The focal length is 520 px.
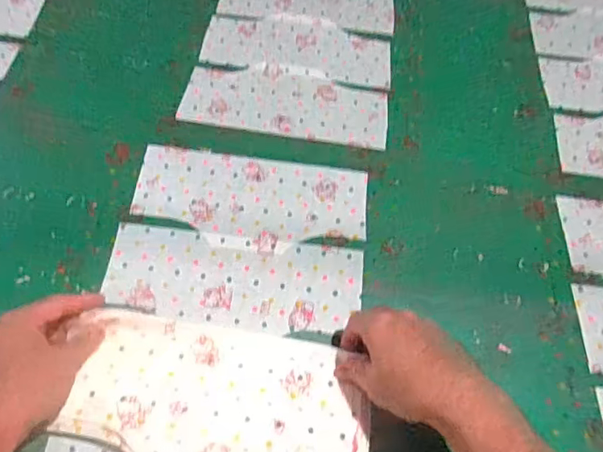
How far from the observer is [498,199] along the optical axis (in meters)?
0.68

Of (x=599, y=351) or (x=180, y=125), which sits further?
(x=180, y=125)

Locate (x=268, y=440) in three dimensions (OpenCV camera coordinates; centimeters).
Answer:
(-3.0, 19.2, 46.3)

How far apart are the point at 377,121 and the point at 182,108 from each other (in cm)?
27.1

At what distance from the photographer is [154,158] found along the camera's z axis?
2.128ft

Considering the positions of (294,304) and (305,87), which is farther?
(305,87)

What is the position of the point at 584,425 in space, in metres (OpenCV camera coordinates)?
(0.276, 0.195, 0.530)

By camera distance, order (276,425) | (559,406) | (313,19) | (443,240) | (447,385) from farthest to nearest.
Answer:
(313,19)
(443,240)
(559,406)
(276,425)
(447,385)

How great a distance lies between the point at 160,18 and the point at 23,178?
346 mm

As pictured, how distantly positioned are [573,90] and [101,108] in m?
0.69

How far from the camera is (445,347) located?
1.456 ft

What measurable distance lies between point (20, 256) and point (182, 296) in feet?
0.63

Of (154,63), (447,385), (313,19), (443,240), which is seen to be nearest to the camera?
(447,385)

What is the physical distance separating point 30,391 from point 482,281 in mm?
479

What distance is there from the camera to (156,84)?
72.0cm

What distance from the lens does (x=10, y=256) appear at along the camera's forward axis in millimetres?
559

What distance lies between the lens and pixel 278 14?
0.84 meters

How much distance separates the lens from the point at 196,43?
2.544ft

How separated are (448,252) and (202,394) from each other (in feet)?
1.08

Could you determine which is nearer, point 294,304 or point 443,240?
point 294,304

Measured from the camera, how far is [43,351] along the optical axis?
1.465ft

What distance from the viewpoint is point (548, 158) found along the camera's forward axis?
0.73m

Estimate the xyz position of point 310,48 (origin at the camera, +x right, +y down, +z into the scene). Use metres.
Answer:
(0.013, -0.271, 0.794)
